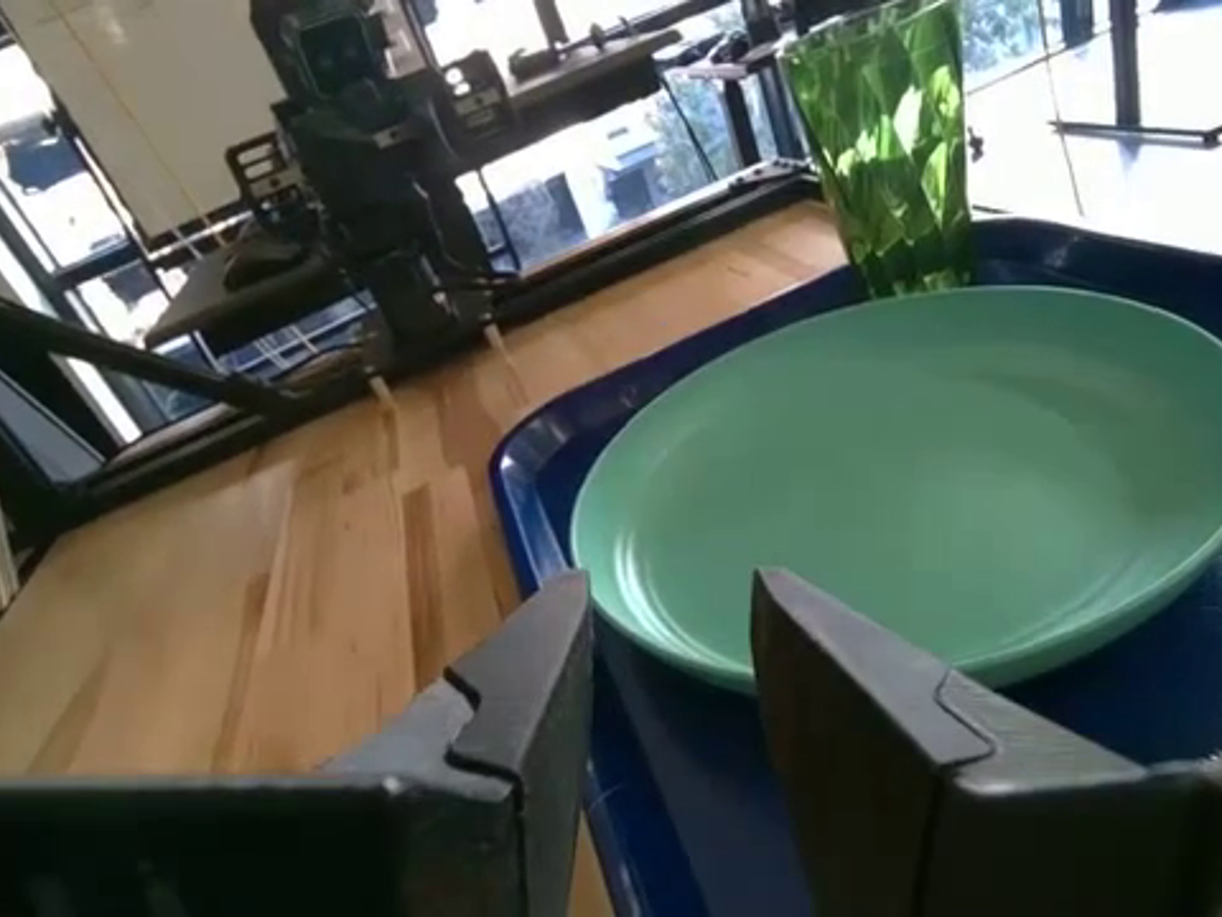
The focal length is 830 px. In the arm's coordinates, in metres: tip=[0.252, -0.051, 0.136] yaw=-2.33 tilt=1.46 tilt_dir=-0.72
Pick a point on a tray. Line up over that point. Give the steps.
Tray: at (1182, 689)
Going straight down, the gripper lands: below the image
Offset right in the image ≈ 0.113 m
Offset up in the image ≈ 0.090 m
Image right, in the arm's axes = (cos(yaw), sin(yaw)) = (cos(-2.33), sin(-2.33)) = (-0.688, -0.725)
Image up, in the arm's axes = (-sin(yaw), cos(yaw)) = (0.725, -0.688)
Move = offset right × image right + offset up × image up = 0.113 × (-0.688, -0.725) + 0.090 × (0.725, -0.688) = (-0.012, -0.144) m
Target = tip + move = (0.252, -0.051) + (-0.012, -0.144) = (0.240, -0.195) m
Distance to move = √((-0.012)² + (-0.144)²) = 0.144 m
Lined up before moving (within 0.02 m)? 0.144 ≥ 0.02, so no
